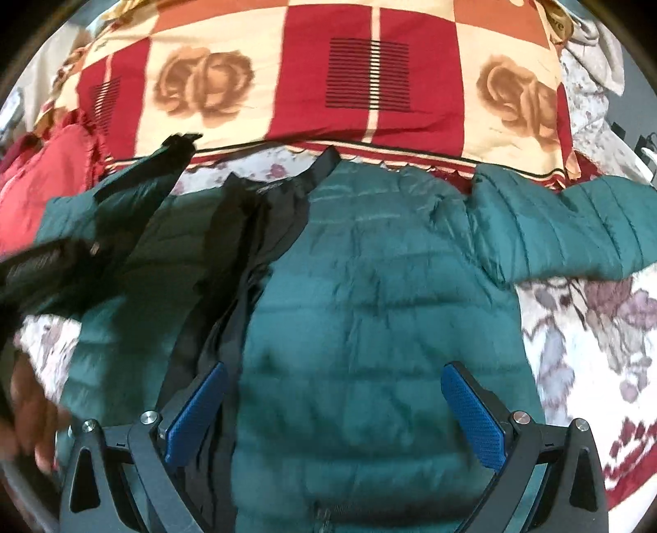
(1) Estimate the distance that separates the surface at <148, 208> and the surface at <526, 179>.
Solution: 36.4 cm
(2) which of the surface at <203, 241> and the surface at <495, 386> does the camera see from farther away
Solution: the surface at <203, 241>
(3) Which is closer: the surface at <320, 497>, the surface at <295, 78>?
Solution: the surface at <320, 497>
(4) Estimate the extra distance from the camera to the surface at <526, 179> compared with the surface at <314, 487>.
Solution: 10.3 cm
